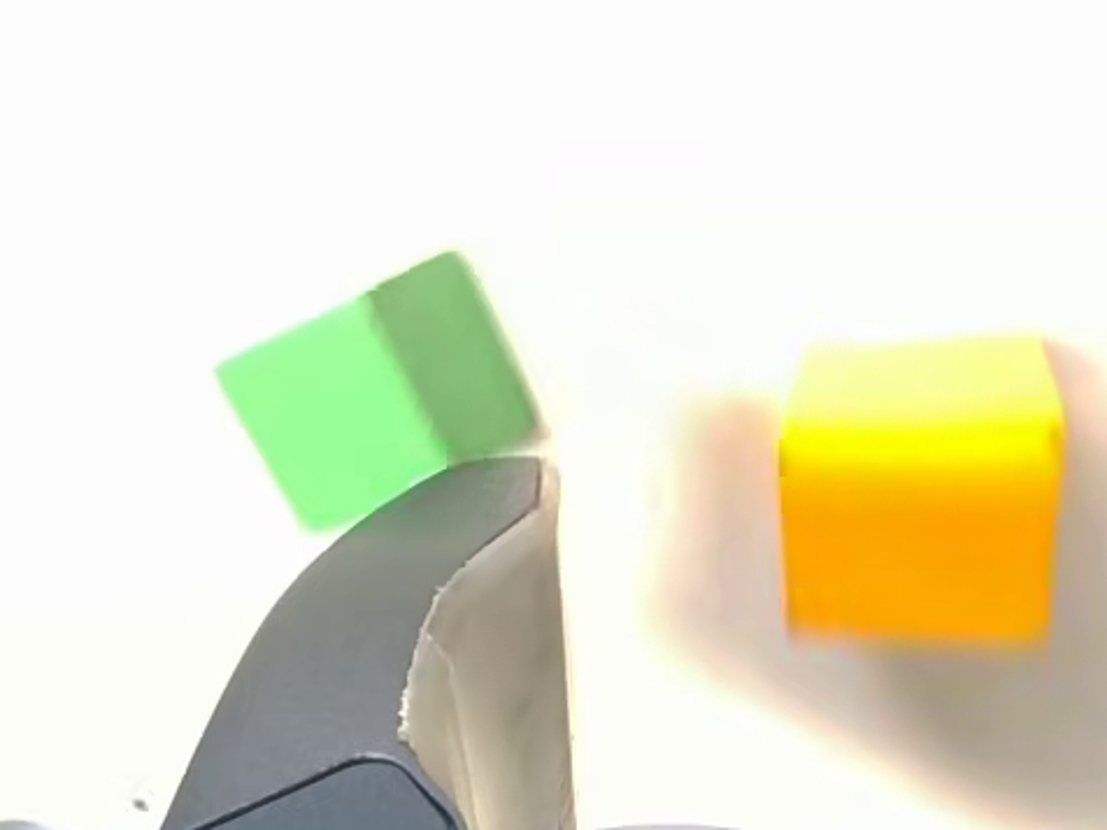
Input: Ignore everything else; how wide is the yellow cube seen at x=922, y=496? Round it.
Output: approx. 4 cm
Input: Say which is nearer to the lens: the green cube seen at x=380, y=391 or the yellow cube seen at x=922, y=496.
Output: the yellow cube
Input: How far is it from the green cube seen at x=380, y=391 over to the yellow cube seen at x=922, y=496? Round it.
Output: approx. 9 cm
